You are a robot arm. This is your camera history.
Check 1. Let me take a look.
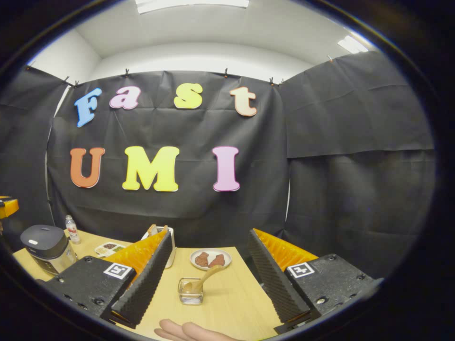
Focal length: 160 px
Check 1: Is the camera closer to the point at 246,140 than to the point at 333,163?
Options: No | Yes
No
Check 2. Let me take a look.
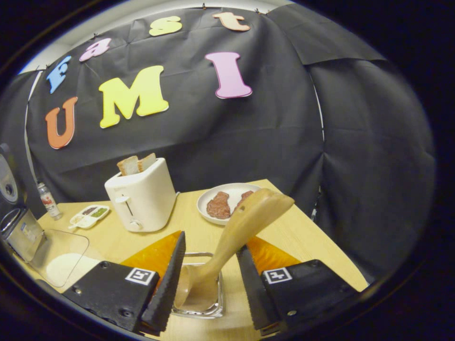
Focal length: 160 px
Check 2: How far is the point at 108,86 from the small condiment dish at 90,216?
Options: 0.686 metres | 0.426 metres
0.686 metres
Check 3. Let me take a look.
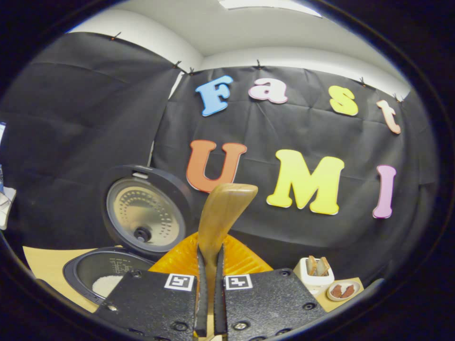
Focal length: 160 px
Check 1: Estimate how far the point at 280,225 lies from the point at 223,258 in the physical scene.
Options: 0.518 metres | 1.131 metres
0.518 metres
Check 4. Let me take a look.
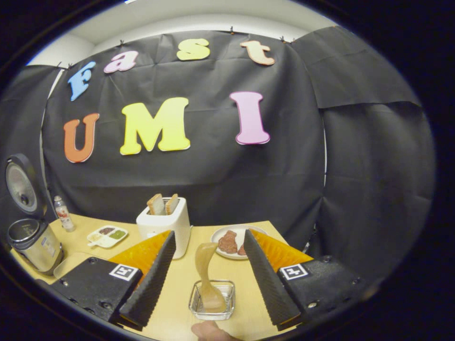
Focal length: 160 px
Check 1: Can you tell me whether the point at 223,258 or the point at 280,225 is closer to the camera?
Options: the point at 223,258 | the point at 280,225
the point at 223,258
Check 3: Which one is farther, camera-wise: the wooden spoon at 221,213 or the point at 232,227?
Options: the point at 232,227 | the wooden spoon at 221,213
the point at 232,227
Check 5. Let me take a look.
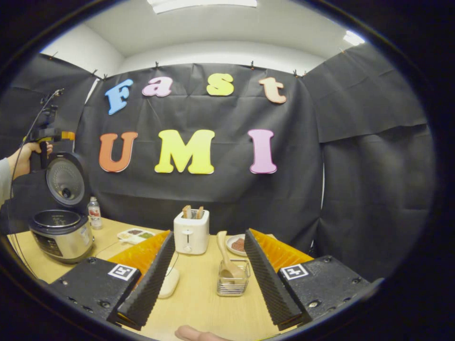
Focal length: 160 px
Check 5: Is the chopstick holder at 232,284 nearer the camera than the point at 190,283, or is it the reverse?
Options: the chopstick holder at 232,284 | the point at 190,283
the chopstick holder at 232,284
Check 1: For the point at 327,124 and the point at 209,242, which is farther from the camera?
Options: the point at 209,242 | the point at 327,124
the point at 209,242
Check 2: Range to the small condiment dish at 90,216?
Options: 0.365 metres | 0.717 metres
0.365 metres
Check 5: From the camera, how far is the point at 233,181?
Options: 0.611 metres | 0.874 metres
0.874 metres
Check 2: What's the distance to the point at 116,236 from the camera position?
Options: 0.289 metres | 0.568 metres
0.289 metres
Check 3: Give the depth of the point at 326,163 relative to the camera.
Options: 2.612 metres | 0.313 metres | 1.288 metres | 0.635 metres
0.635 metres
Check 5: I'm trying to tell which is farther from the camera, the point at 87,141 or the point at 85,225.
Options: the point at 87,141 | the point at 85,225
the point at 87,141
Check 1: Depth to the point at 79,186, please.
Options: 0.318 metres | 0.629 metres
0.629 metres
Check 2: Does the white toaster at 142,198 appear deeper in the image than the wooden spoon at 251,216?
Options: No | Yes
Yes
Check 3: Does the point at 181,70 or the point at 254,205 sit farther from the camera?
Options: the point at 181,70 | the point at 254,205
the point at 181,70
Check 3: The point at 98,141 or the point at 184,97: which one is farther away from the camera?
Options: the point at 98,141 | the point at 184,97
the point at 184,97
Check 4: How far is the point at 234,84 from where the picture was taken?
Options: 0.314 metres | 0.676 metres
0.676 metres
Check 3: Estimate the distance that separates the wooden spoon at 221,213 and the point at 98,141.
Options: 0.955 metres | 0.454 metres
0.955 metres
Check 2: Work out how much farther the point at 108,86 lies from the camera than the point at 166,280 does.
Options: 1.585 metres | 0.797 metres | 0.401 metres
0.401 metres
